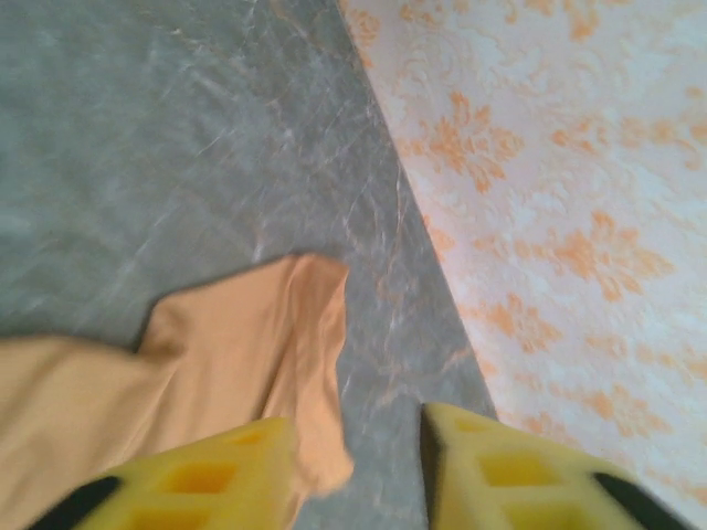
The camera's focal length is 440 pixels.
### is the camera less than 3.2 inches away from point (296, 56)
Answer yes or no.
no

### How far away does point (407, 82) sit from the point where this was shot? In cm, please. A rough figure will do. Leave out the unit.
23

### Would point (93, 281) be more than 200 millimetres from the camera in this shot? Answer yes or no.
no

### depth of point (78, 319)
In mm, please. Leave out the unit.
152

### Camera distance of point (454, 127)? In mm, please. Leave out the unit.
232

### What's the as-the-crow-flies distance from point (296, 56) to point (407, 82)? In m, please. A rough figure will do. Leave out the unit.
0.06

